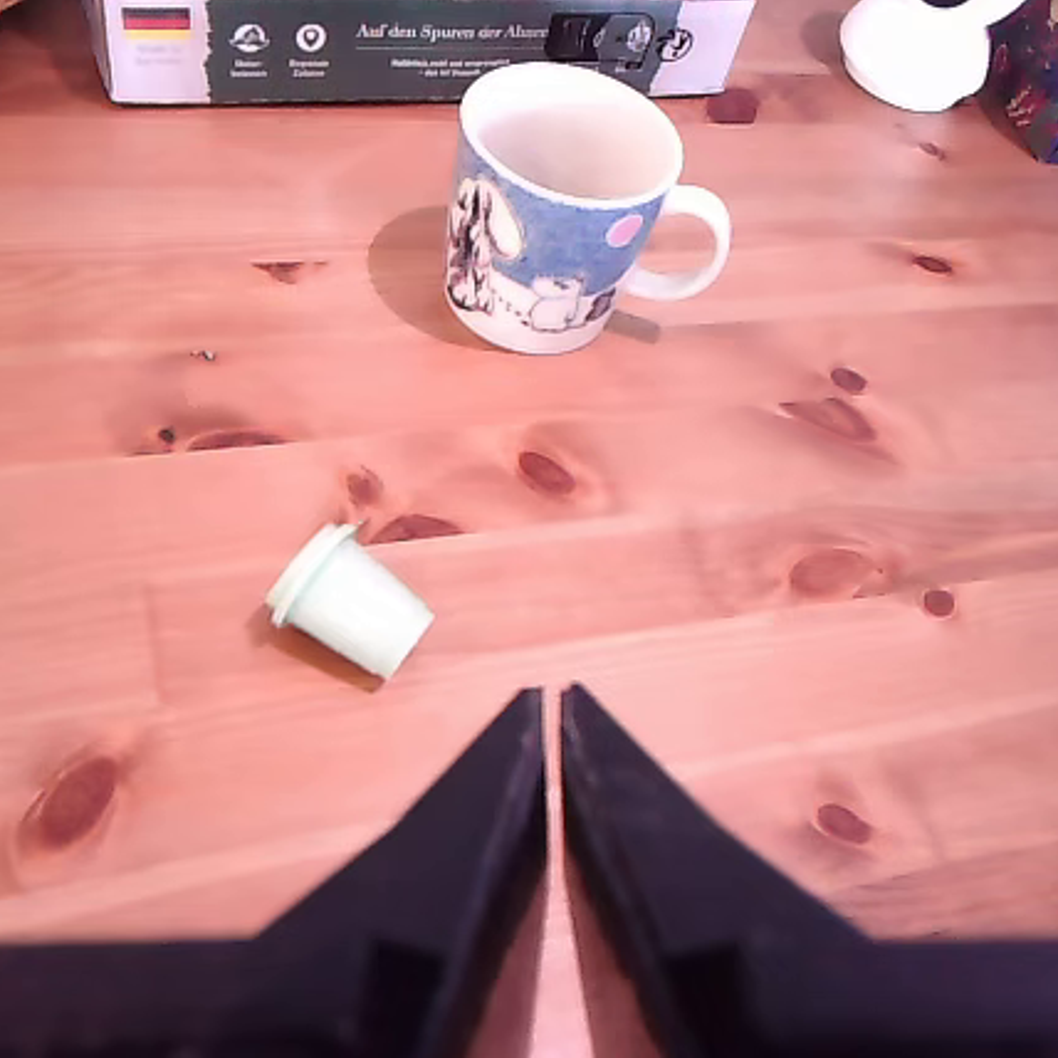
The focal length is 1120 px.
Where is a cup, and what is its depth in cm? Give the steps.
Position in the image: (562, 206)
Endpoints: (448, 208), (725, 208)
Size in pixels = 725 - 448 = 277 px
Actual size ≈ 10.2 cm
Depth = focal length × actual size / size in pixels = 1120 × 10.2 / 277 = 41.2 cm
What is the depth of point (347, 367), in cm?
41.9
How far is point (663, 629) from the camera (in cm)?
37.5
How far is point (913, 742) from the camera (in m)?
0.367
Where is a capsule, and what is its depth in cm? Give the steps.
Position in the image: (349, 596)
Endpoints: (295, 559), (411, 651)
Size in pixels = √((411 - 295)² + (651 - 559)²) = 148 px
Actual size ≈ 4.4 cm
Depth = focal length × actual size / size in pixels = 1120 × 4.4 / 148 = 33.3 cm
